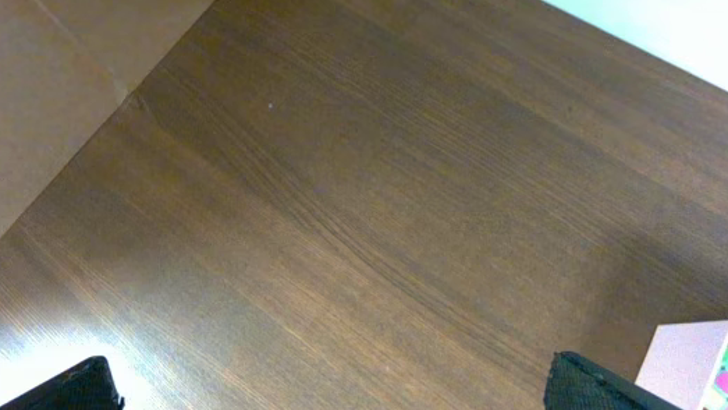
(1) Compare the depth of the surface at (114, 347) and the surface at (666, 92). Which is farther?
Solution: The surface at (666, 92).
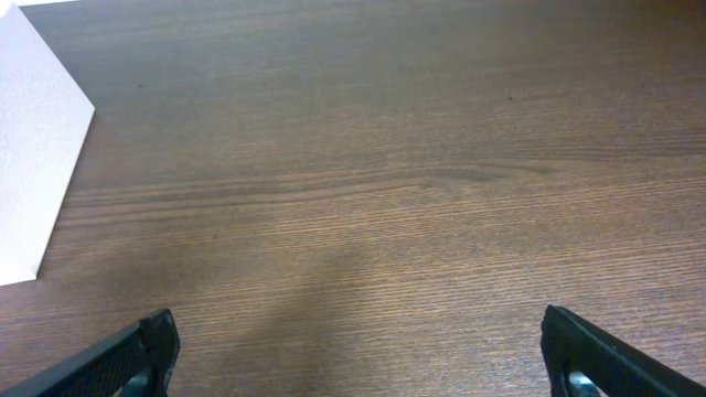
(2) Compare the depth of the surface at (157, 202) and the surface at (83, 74). Which is farther?
Solution: The surface at (83, 74).
